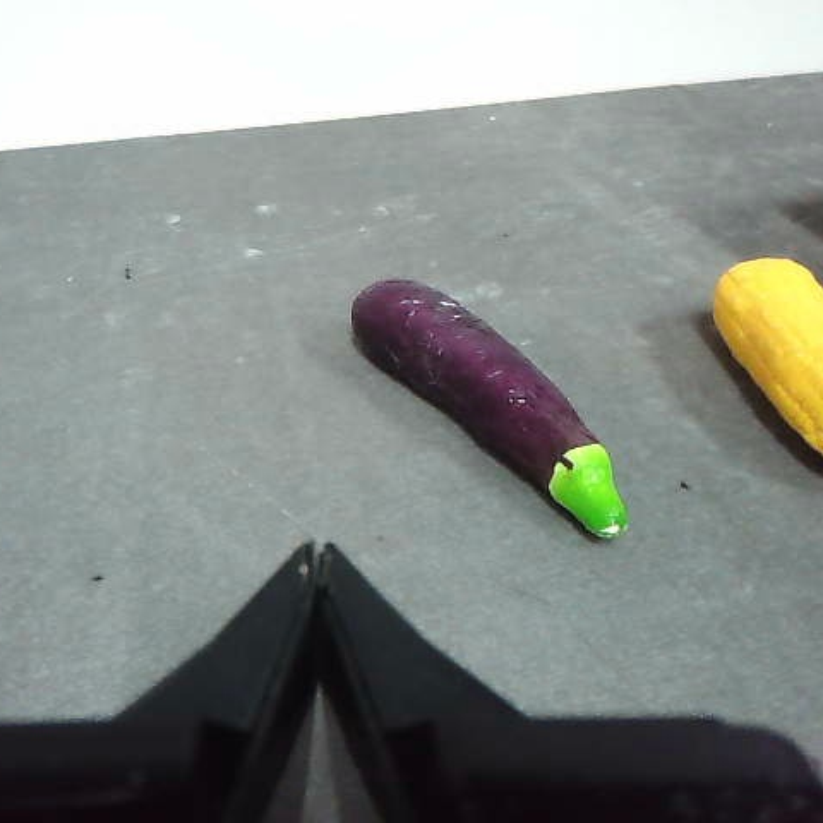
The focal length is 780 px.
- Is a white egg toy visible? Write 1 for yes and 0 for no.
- 0
